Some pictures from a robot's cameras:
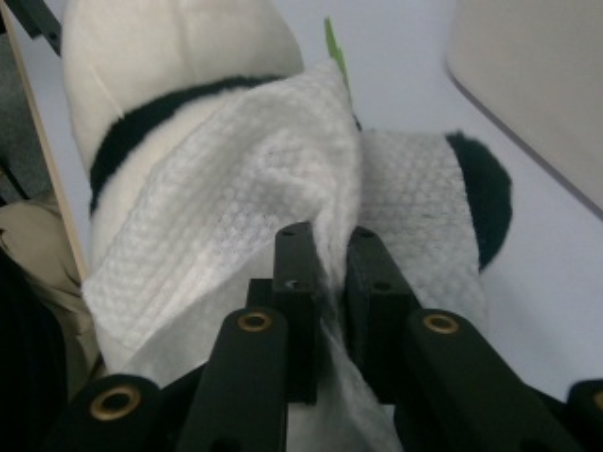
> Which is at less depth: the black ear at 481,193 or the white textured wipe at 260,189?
the white textured wipe
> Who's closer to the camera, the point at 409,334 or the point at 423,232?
That would be the point at 409,334.
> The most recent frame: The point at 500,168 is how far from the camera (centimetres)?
Looks like 25.9 centimeters.
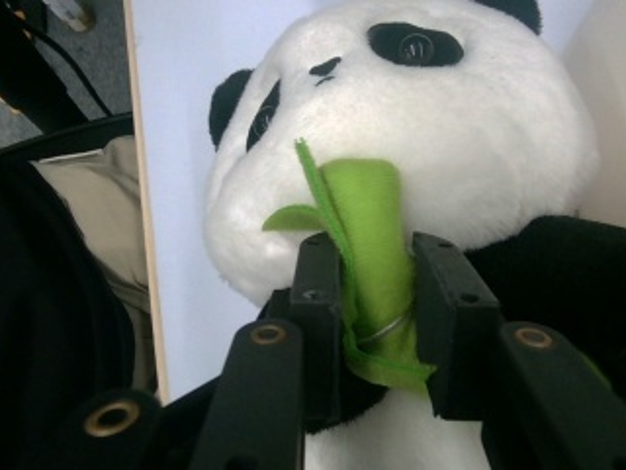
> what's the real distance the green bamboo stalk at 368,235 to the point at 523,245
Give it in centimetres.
Around 4.8 centimeters, point to point.
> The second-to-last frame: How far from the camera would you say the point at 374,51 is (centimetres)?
About 30.8 centimeters from the camera.
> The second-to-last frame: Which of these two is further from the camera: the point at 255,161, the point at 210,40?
That's the point at 210,40.
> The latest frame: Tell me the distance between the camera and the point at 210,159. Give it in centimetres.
The point at 210,159 sits about 23.1 centimeters away.
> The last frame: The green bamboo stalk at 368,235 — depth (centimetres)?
9.0 centimeters.
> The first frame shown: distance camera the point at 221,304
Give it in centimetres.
The depth is 11.3 centimeters.
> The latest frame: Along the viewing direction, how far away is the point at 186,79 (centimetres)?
I'd say 24.2 centimeters.
